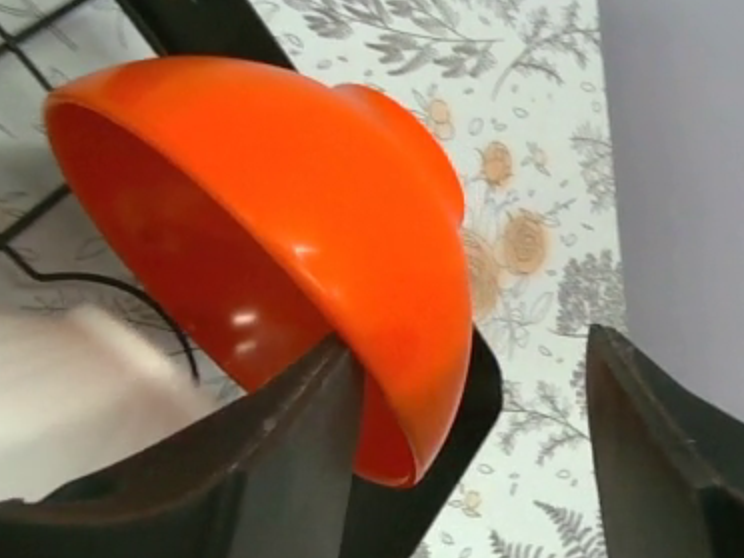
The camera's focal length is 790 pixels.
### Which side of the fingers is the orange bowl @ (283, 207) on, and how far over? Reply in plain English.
I'd say 1.2in left.

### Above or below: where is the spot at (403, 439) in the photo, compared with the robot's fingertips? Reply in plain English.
The spot at (403, 439) appears below the robot's fingertips in the photo.

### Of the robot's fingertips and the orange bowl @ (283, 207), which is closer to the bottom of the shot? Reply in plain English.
The robot's fingertips are closer to the bottom edge than the orange bowl @ (283, 207).

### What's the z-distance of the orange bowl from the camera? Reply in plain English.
Estimated at 4.9in.

